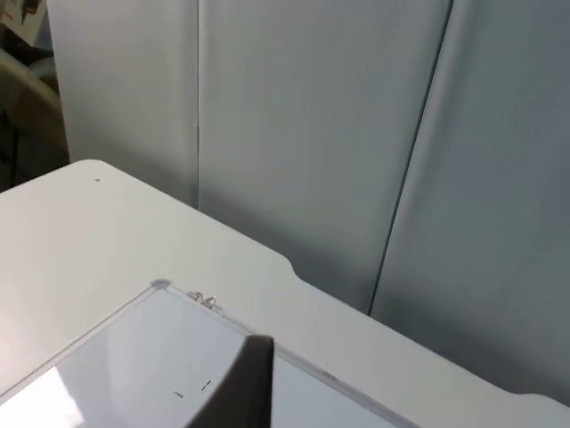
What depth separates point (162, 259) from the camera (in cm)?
86.2

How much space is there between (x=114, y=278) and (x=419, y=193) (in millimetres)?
458

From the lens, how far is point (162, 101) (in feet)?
3.244

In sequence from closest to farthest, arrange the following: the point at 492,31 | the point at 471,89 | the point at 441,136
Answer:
1. the point at 492,31
2. the point at 471,89
3. the point at 441,136

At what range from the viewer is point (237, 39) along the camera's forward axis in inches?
32.12

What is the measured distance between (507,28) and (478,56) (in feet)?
0.134

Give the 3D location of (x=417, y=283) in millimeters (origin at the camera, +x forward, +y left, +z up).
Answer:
(807, -198, -80)

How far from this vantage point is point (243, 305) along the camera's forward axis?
0.797m

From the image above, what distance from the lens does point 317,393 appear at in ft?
2.221

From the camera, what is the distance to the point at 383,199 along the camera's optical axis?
0.776 metres

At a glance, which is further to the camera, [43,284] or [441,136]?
[43,284]

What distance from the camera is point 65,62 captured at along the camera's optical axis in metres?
1.113

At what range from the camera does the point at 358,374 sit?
0.718 metres

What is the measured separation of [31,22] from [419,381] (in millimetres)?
1662

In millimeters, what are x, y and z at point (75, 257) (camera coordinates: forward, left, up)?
(839, 320, -42)

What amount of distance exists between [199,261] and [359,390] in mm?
328

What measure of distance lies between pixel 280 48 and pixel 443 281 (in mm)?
404

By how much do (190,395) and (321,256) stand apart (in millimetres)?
346

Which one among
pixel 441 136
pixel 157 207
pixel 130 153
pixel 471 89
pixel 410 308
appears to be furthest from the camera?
pixel 130 153

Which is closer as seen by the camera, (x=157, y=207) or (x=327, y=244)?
(x=327, y=244)

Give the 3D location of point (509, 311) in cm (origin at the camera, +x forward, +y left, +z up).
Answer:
(73.5, -30.3, -11.0)

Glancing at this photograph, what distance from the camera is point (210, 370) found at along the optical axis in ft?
2.247

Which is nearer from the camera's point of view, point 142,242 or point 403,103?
point 403,103
